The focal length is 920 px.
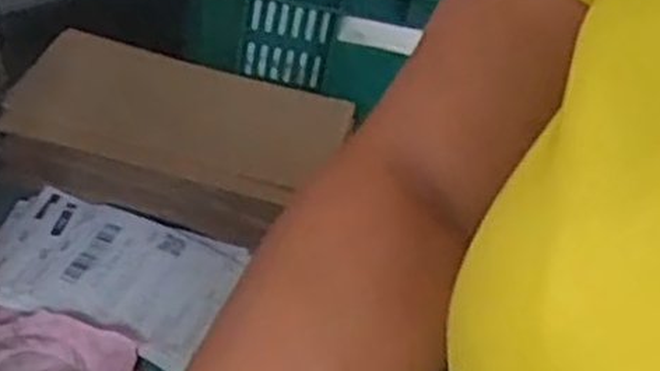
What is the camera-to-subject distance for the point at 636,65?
200 mm

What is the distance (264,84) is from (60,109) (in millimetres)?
170

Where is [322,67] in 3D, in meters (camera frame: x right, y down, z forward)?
(-0.007, -0.097, 0.763)

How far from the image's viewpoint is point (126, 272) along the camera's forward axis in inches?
25.87

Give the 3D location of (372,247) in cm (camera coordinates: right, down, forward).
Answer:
(1.5, 2.2, 34.4)

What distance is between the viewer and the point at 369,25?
2.360ft

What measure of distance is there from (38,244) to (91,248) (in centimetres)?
4.3

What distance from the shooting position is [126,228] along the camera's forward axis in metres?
0.691

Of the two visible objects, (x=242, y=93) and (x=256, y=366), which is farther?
(x=242, y=93)

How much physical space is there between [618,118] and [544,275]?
0.118 ft

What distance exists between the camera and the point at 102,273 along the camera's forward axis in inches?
25.78

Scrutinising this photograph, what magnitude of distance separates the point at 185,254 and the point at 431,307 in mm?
370

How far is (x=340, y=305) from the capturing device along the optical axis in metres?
0.343

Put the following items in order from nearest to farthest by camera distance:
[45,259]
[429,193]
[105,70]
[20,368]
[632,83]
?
[632,83], [429,193], [20,368], [45,259], [105,70]

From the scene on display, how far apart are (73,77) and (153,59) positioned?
0.241ft

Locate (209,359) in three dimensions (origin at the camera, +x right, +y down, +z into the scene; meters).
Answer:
(-0.047, 0.067, 0.357)

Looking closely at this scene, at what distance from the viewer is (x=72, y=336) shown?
1.983 feet

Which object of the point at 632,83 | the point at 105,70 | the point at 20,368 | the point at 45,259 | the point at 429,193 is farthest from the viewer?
the point at 105,70

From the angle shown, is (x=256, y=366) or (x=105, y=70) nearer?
(x=256, y=366)

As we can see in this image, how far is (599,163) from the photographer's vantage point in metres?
0.200

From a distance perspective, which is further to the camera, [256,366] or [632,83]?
[256,366]

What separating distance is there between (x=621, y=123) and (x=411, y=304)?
15.5 centimetres

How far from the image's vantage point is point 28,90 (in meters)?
0.688
